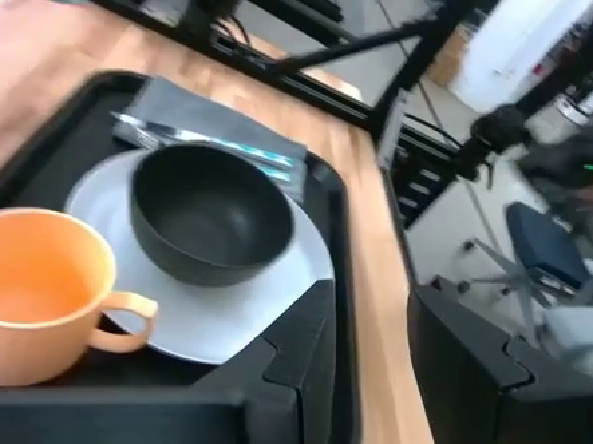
**Estimate how far from the lens the spot at column 337, row 322 is.**
approx. 454 millimetres

**camera to the spot at column 172, row 151 distance pls**
approx. 411 millimetres

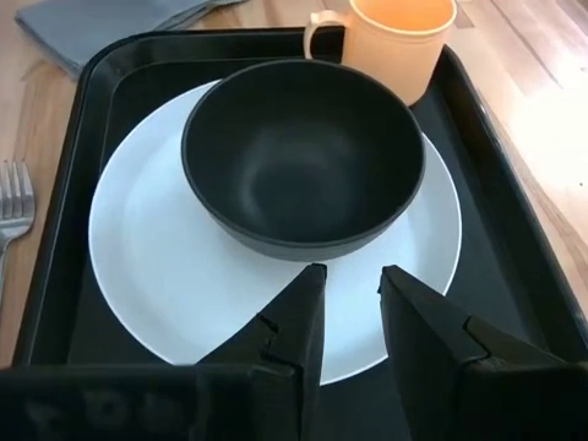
**Estimate how far from the lens the spot at column 306, row 131 is.**
approx. 304 millimetres

**camera to the spot at column 281, row 276 distance pls**
approx. 281 millimetres

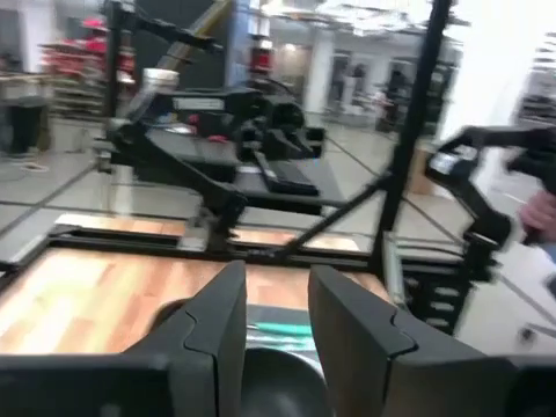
**Estimate how far from the lens the spot at column 226, row 214 is.**
approx. 800 millimetres

**camera to the spot at column 138, row 262 distance pls**
approx. 791 millimetres

